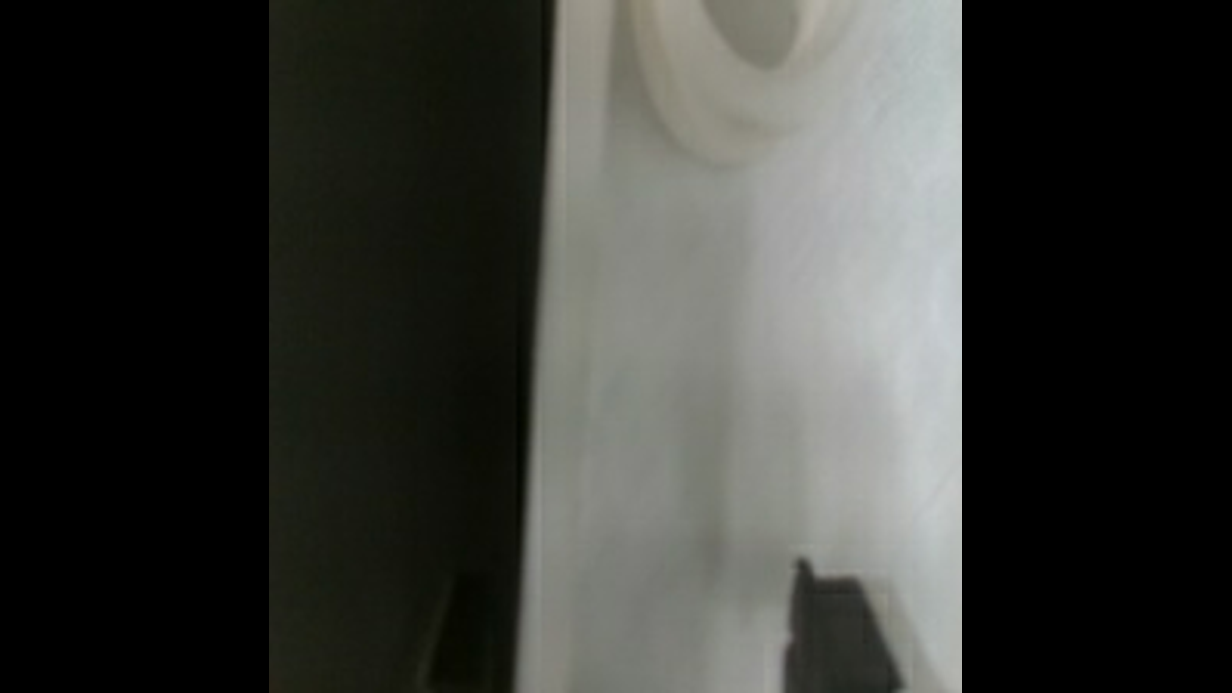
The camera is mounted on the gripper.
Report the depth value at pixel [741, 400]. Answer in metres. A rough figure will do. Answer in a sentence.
The range from the camera to pixel [741, 400] is 0.10 meters.
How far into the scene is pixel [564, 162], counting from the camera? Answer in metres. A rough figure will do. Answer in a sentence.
The camera's distance to pixel [564, 162] comes out to 0.10 meters.
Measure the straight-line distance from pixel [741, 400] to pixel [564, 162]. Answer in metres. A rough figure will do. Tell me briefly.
Straight-line distance, pixel [741, 400] to pixel [564, 162]: 0.04 meters.
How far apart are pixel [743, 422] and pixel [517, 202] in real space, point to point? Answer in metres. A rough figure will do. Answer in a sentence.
Measured point to point, pixel [743, 422] and pixel [517, 202] are 0.05 meters apart.
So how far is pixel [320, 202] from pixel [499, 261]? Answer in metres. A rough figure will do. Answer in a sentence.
The distance separating pixel [320, 202] and pixel [499, 261] is roughly 0.03 meters.
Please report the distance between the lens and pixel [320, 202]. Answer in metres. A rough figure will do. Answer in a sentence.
From the look of it, pixel [320, 202] is 0.09 meters from the camera.
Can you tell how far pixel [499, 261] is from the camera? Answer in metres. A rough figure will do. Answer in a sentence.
Pixel [499, 261] sits 0.10 meters from the camera.
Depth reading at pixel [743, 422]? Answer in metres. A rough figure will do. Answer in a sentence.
The camera sees pixel [743, 422] at a depth of 0.10 meters.
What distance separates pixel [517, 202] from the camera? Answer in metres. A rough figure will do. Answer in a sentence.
The range from the camera to pixel [517, 202] is 0.10 meters.
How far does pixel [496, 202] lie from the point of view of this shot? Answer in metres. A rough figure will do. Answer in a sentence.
In this image, the depth of pixel [496, 202] is roughly 0.10 meters.
